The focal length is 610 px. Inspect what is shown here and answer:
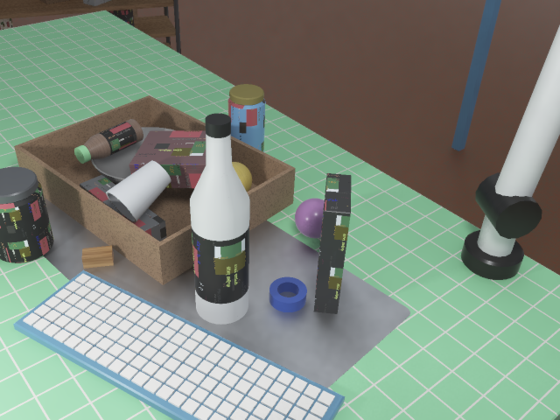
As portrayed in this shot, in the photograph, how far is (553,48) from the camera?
2.538ft

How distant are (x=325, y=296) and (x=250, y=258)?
16.3 centimetres

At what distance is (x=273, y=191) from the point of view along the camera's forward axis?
1030 millimetres

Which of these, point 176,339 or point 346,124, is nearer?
point 176,339

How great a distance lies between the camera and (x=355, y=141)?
2779 mm

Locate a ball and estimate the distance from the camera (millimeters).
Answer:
(310,217), 974 millimeters

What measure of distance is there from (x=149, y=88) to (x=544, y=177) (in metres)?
1.84

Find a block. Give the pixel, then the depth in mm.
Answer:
(97, 256), 926 mm

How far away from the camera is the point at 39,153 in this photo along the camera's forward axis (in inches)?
43.74

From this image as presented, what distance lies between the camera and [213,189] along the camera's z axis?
734 mm

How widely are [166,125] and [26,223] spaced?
1.400 feet

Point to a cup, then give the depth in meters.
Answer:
(139, 190), 0.931 meters

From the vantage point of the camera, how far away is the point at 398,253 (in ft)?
3.26

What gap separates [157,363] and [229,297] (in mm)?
128

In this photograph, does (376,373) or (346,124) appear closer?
(376,373)

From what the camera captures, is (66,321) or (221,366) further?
(66,321)

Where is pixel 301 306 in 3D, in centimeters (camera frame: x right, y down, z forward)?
(3.1, 14.0, 87.8)

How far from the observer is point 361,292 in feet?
3.00

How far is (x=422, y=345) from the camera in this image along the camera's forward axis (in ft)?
2.73

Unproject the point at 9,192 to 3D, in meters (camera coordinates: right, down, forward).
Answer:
(-0.388, -0.026, 0.870)
